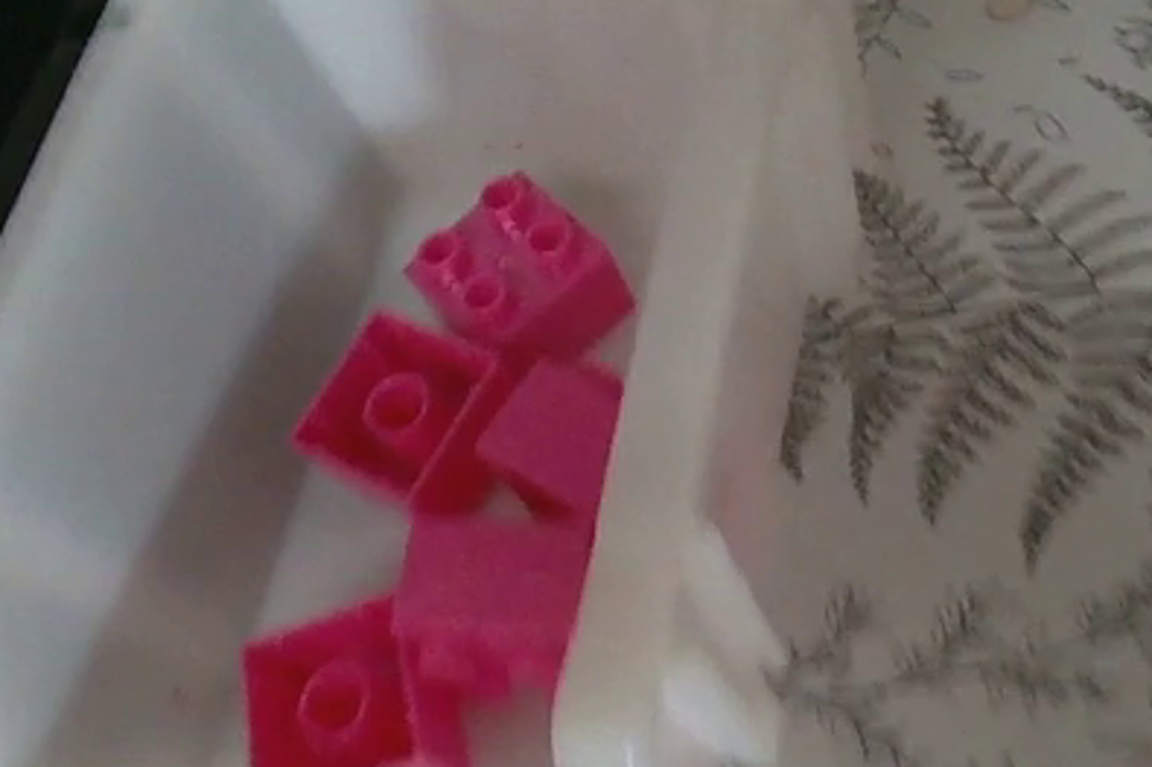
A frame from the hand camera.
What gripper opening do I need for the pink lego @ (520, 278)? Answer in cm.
Roughly 3.6 centimeters.
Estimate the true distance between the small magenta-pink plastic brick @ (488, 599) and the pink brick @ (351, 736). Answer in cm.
Roughly 3.4 centimeters.
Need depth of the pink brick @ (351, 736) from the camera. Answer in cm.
Roughly 18.7 centimeters.
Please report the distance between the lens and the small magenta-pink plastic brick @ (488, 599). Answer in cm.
Roughly 18.0 centimeters.
